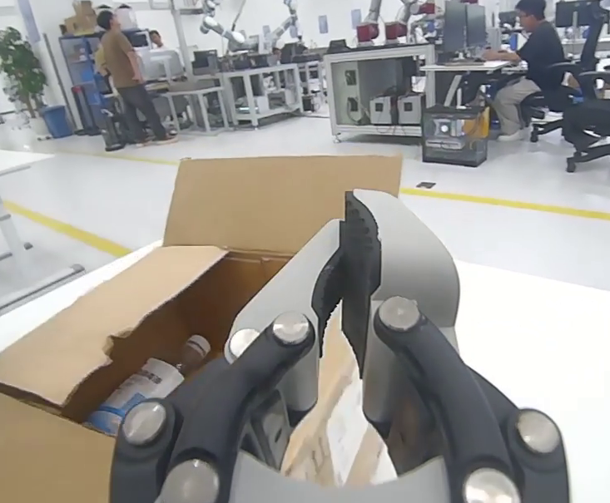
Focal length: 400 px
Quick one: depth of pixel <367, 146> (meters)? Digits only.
3.76

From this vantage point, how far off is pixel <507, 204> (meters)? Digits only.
2.22

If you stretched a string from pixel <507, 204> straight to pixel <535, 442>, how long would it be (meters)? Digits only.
2.45

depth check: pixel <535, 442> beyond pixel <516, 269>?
no

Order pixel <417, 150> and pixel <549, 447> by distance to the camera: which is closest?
pixel <549, 447>

